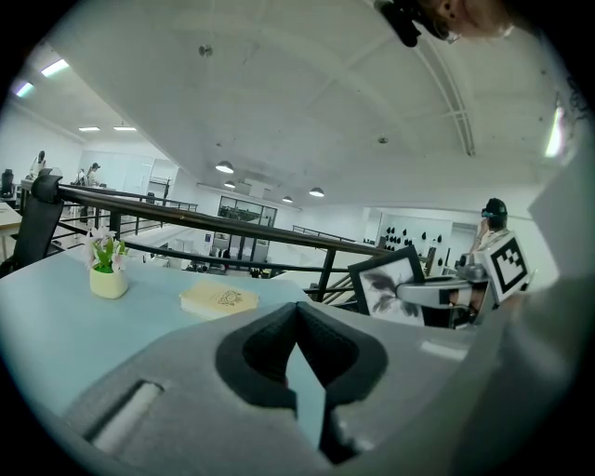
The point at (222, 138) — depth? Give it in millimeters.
3149 mm.
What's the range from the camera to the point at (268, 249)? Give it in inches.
280.8 in.
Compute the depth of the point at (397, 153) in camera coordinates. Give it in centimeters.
275.4 cm.
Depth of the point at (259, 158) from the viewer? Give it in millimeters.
4363 mm.
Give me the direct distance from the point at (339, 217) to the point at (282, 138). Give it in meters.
3.379 m.
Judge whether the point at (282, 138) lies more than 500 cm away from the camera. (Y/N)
N.
